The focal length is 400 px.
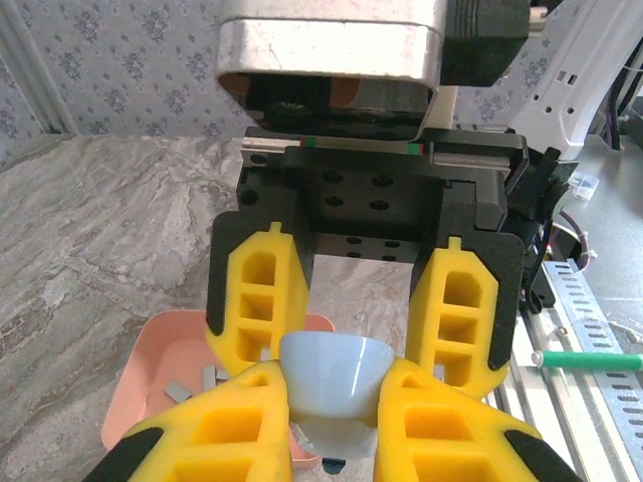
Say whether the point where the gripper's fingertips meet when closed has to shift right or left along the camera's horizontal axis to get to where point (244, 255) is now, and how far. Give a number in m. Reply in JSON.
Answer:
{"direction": "left", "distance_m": 0.028}

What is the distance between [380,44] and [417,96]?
18mm

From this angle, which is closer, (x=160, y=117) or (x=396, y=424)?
(x=396, y=424)

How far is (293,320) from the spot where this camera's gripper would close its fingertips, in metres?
0.046

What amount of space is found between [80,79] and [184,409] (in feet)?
2.764

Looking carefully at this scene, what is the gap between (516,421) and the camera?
0.065 m

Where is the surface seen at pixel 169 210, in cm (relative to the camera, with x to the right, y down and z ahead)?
(-22.3, -4.4, 55.7)

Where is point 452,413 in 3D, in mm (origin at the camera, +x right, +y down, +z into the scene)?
(22, 29, 67)

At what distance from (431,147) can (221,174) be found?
0.531 meters

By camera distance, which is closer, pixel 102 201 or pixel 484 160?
pixel 484 160

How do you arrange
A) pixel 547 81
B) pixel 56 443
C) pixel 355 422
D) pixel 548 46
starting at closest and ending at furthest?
pixel 355 422 → pixel 56 443 → pixel 547 81 → pixel 548 46

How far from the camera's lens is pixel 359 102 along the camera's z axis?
91 mm

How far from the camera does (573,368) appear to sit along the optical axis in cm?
38.1

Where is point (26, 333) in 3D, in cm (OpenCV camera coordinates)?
(-31.8, 9.8, 41.3)

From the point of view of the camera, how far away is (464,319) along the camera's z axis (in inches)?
4.64

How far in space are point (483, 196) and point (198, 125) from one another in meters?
0.743

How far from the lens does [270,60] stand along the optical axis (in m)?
0.074

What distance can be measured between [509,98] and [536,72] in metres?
0.055

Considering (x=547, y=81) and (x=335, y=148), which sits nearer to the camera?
(x=335, y=148)

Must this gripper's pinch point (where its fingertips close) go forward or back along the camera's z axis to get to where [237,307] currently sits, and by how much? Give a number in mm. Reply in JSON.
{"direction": "forward", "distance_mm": 31}

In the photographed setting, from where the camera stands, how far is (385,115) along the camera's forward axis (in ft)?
0.322

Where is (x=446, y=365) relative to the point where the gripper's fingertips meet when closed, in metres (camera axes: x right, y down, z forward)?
(0.037, 0.005, 0.033)

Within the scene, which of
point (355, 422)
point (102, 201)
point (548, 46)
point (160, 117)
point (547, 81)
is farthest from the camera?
point (160, 117)

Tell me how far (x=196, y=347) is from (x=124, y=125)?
22.75 inches

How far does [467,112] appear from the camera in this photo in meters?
0.712

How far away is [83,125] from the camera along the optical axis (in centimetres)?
78.2

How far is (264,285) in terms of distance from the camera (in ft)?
0.411
